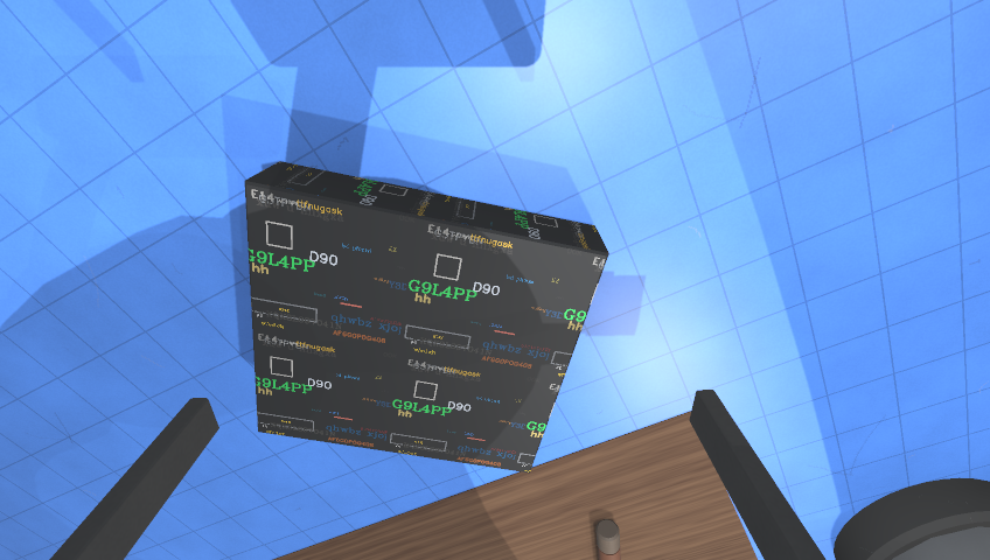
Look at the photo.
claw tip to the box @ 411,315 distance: 2 in
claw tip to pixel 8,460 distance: 11 in
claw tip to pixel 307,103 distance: 4 in
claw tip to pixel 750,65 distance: 5 in
